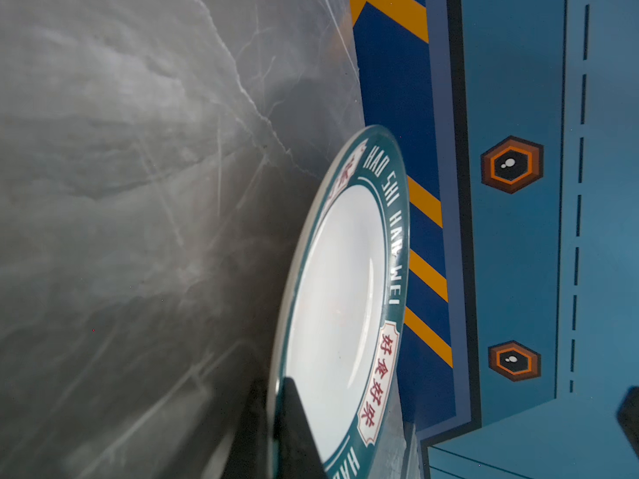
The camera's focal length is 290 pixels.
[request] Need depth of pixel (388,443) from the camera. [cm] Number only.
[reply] 29.5
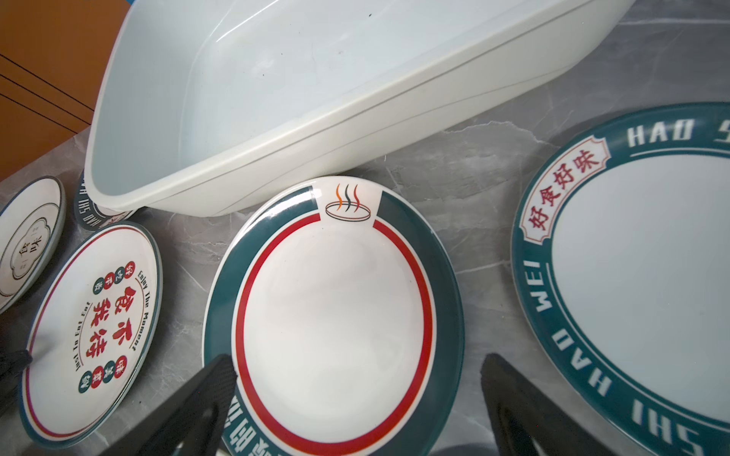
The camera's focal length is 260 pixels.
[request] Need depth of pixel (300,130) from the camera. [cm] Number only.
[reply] 15.3
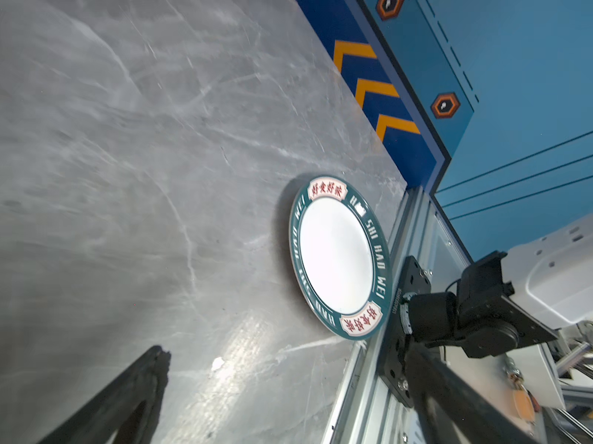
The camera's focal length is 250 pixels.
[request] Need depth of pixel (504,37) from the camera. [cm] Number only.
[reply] 39.8
